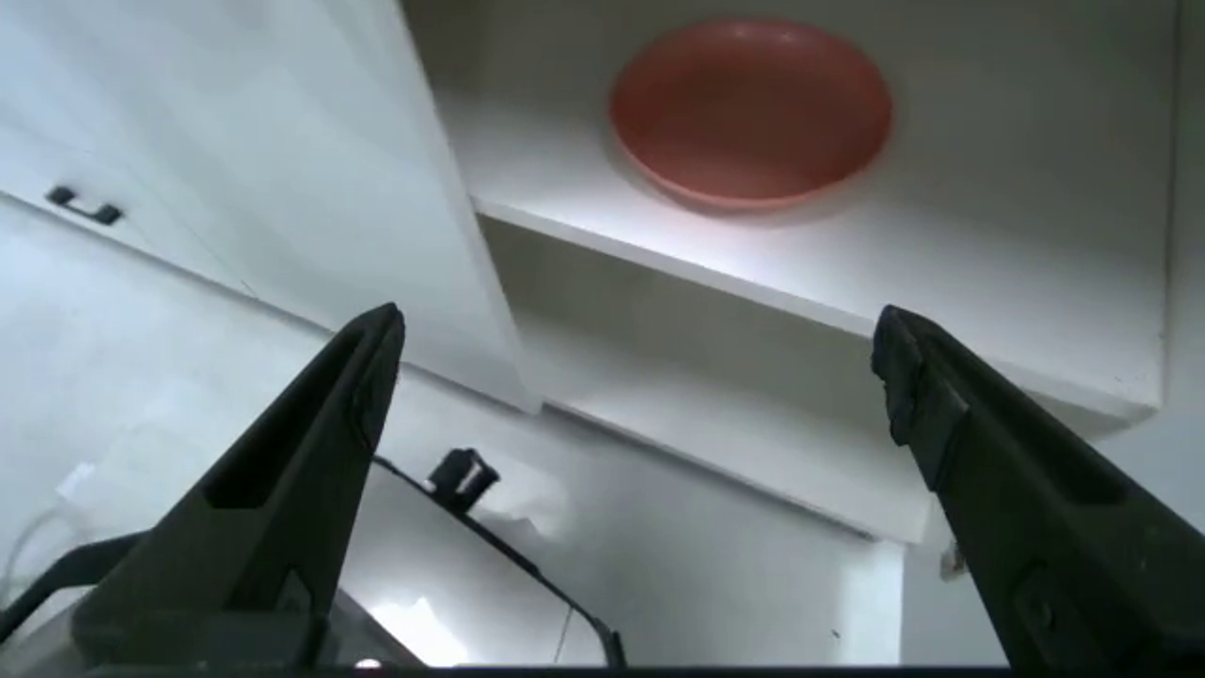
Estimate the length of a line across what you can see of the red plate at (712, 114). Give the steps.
Real size ≈ 15.7 cm
Endpoints: (610, 114), (891, 114)
Size in pixels = 891 − 610 = 281 px
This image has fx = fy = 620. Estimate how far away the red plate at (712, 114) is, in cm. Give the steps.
Depth = focal length × real size / size in pixels = 620 × 15.7 / 281 = 34.6 cm
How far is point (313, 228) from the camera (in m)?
0.483
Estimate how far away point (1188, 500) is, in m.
0.237
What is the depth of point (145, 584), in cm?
6.4
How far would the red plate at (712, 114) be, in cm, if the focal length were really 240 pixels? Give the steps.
Depth = focal length × real size / size in pixels = 240 × 15.7 / 281 = 13.4 cm
